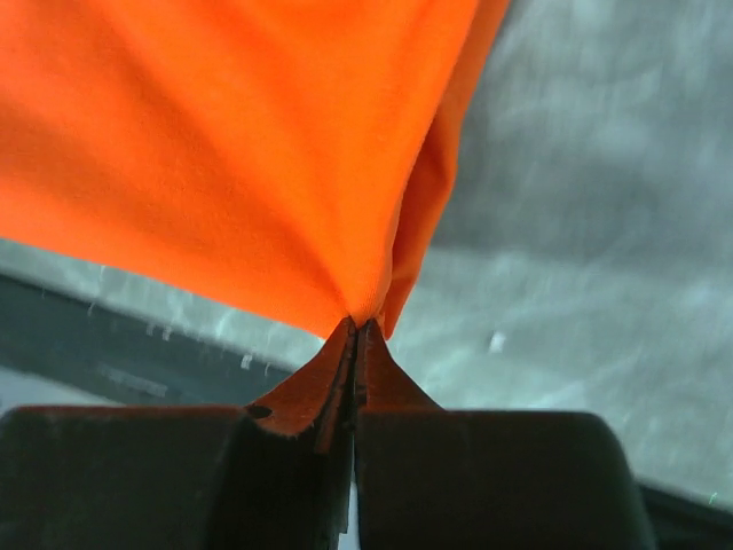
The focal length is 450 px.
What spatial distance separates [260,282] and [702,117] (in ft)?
0.47

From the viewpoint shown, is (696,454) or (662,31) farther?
(696,454)

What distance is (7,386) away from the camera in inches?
15.40

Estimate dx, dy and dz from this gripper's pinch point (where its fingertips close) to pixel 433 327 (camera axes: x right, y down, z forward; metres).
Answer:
(0.032, 0.007, 0.062)

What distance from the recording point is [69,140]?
15.1cm

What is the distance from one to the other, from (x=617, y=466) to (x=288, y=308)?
0.13 metres

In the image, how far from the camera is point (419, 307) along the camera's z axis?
8.10 inches

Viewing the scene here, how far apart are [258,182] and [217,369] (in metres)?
0.18

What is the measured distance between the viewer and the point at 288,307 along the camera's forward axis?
0.506ft

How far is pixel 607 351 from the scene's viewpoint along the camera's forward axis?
0.635ft

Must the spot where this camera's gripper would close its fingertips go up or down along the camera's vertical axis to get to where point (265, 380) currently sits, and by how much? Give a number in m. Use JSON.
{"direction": "down", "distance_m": 0.049}

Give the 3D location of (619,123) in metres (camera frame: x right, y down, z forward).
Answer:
(0.073, -0.045, 0.133)

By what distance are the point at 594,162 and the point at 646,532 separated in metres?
0.14

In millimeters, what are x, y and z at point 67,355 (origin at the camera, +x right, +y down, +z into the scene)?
(-223, 60, 322)

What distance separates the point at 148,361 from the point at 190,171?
200mm

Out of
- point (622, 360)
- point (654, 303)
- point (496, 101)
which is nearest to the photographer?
point (496, 101)

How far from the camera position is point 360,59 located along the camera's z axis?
0.12 metres

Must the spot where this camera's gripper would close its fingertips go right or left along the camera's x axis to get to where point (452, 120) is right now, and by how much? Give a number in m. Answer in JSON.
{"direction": "right", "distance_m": 0.029}

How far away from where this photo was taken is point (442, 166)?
141mm

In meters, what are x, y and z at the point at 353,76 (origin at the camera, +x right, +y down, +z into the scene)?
(-0.006, -0.054, 0.124)

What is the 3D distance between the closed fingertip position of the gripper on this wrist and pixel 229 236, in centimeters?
5.3

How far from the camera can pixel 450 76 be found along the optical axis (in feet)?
0.38

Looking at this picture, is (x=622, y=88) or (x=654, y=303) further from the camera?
(x=654, y=303)

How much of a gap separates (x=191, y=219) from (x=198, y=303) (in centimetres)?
11.1

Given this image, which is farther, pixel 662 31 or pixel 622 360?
pixel 622 360

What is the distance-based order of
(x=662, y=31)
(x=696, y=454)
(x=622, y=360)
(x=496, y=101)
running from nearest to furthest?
(x=662, y=31) → (x=496, y=101) → (x=622, y=360) → (x=696, y=454)

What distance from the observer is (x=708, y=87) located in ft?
0.40
